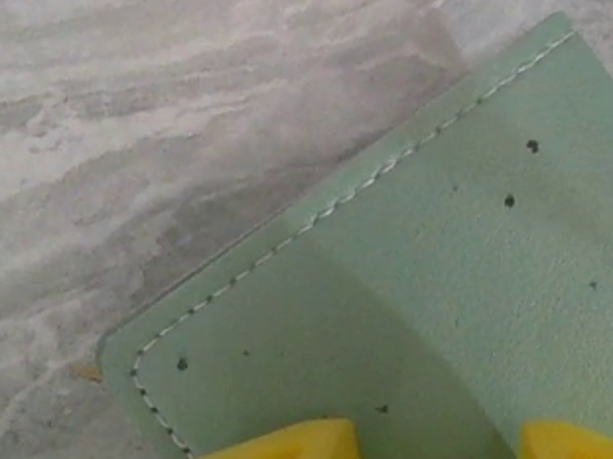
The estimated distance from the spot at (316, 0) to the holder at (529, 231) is 4.7 cm.
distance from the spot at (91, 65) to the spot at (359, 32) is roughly 3.7 cm
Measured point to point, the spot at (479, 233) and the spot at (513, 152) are 1.1 cm apart.
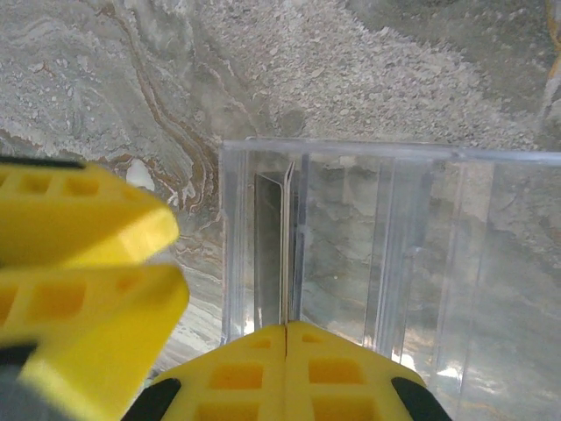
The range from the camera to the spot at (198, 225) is 18.2 cm.
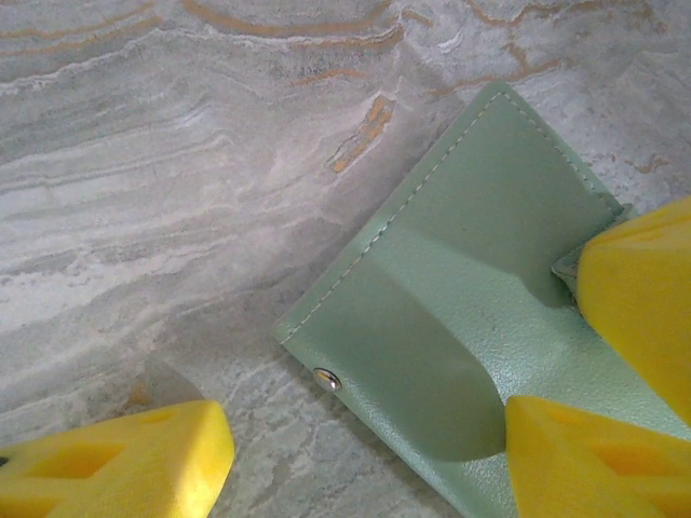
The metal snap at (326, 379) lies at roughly 9.0 cm from the camera.
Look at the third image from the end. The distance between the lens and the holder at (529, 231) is 9.1 cm.
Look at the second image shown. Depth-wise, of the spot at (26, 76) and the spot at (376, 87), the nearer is the spot at (376, 87).
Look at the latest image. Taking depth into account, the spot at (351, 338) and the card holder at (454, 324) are 2.4 cm apart.
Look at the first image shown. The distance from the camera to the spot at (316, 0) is 11.1 cm.
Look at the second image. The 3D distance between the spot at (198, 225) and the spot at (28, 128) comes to 14.9 cm.
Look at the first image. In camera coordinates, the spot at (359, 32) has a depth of 11.2 cm.
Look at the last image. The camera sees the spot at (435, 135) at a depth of 10.9 cm.
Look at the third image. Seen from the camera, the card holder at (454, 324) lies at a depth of 9.6 cm.
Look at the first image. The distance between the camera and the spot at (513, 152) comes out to 9.2 cm.
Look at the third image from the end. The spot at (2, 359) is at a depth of 10.7 cm.
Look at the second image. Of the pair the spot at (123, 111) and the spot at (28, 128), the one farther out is the spot at (28, 128).
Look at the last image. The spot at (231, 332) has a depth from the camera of 9.3 cm.
